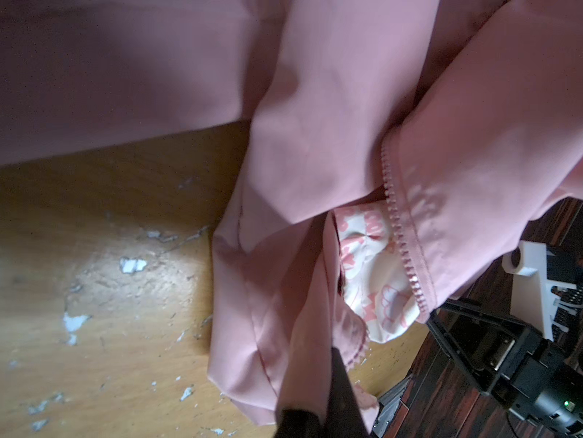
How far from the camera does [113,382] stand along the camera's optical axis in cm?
11.6

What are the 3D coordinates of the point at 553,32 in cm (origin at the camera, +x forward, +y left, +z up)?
(8.1, -9.6, 6.5)

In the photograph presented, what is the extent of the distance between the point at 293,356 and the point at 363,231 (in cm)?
6.7

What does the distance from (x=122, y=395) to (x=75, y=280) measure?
0.06 meters

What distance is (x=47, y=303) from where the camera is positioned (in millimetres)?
92

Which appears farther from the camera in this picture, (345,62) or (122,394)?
(122,394)

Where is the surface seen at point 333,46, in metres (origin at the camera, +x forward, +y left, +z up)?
(0.080, -0.014, 0.052)

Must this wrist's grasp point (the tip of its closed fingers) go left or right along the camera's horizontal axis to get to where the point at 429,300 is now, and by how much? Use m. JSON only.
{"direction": "right", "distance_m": 0.048}

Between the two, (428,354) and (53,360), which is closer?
(53,360)

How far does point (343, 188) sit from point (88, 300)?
0.344 feet

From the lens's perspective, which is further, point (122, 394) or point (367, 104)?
point (122, 394)

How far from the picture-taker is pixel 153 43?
3.08 inches

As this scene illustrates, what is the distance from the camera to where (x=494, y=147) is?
0.08 meters

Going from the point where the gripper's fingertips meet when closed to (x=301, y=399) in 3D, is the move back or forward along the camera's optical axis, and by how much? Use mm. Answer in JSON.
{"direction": "back", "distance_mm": 27}

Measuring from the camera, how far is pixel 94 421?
11.8 centimetres

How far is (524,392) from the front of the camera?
16.7cm

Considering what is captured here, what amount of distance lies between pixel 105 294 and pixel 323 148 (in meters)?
0.10

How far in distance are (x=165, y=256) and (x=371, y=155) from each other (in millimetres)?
96

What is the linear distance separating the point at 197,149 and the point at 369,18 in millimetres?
76

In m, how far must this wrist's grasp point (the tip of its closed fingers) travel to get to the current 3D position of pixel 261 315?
0.04

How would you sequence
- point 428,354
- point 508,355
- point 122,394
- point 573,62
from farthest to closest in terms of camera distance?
1. point 428,354
2. point 508,355
3. point 122,394
4. point 573,62

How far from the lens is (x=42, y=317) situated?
0.09 meters

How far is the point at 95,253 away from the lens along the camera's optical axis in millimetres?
94

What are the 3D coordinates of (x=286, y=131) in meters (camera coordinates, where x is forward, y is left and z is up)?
(0.091, 0.001, 0.030)

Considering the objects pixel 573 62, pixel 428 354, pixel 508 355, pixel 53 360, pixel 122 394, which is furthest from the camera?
pixel 428 354

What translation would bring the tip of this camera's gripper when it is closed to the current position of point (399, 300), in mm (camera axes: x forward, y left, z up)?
(34, -48, 11)

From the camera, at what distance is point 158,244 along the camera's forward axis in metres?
0.11
